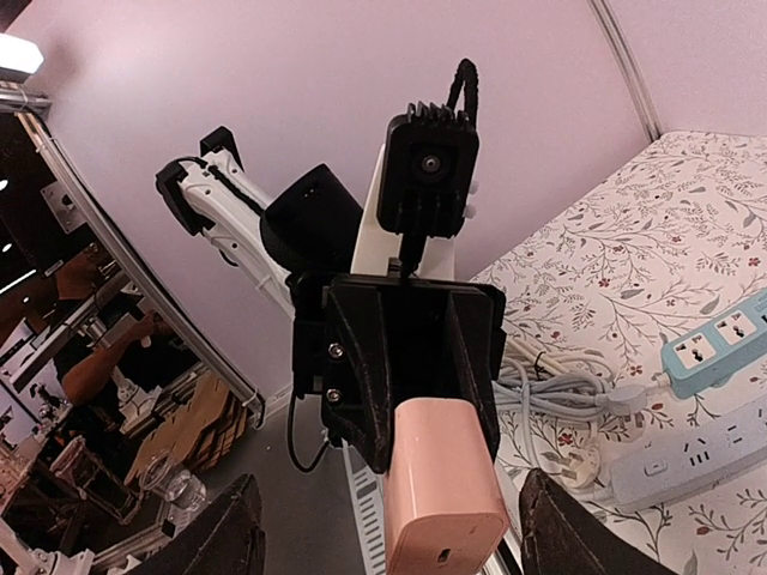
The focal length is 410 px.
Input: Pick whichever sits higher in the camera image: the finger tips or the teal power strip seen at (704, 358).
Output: The teal power strip seen at (704, 358) is higher in the camera image.
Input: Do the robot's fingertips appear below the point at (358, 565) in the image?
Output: No.
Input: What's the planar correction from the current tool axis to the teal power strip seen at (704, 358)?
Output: Aligning the claw with the teal power strip seen at (704, 358) in the gripper's own frame takes 28.6 cm right and 9.3 cm down.
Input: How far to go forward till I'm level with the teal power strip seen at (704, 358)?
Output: Around 16.8 cm to go.
